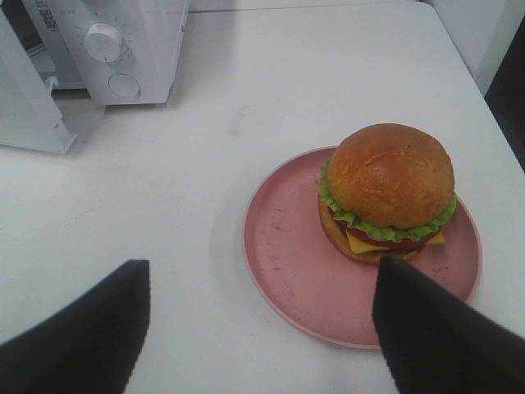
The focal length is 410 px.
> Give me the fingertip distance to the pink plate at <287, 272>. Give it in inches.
From the end effector fingertips to the pink plate at <287, 272> it is 10.4 inches.
